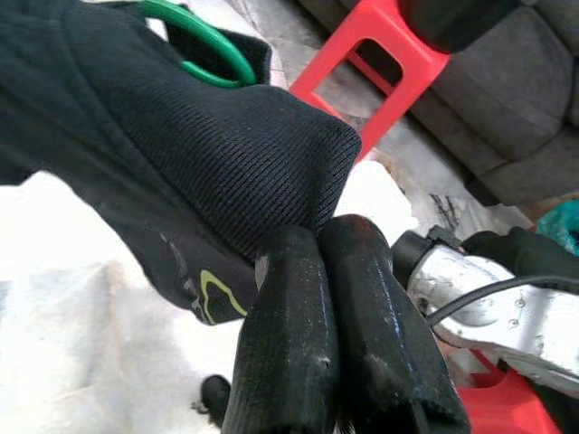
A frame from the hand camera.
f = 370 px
The surface at <373, 311> from the surface at <155, 354>, distance?
78.0 cm

Range to the surface at <529, 125>?
117.2 cm

What's the distance from my viewpoint to the surface at <49, 340>?
66.8 cm

Checking: how far is the surface at <543, 329> from my camera right now?
24.1 cm

For the surface at <373, 311> and the surface at <415, 42>, whose distance to the camera is larger?
The surface at <415, 42>

Give me the depth of the surface at <155, 354>.
73.3 cm

